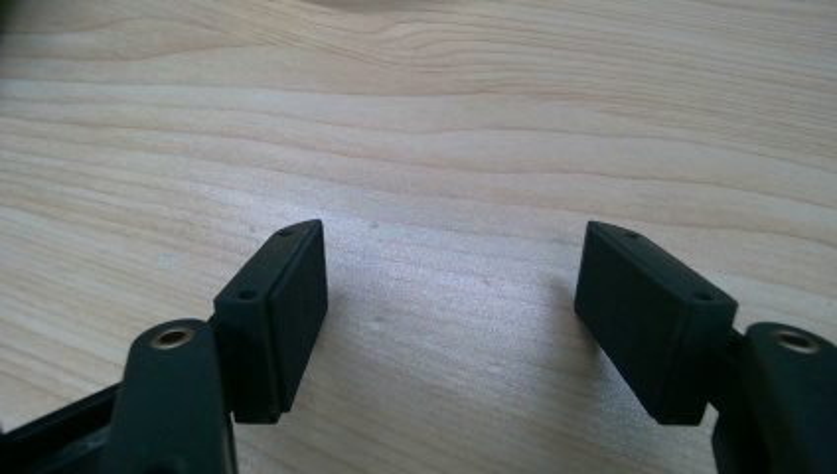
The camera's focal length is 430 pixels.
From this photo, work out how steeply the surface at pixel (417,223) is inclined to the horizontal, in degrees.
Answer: 0
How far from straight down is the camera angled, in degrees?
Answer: 28
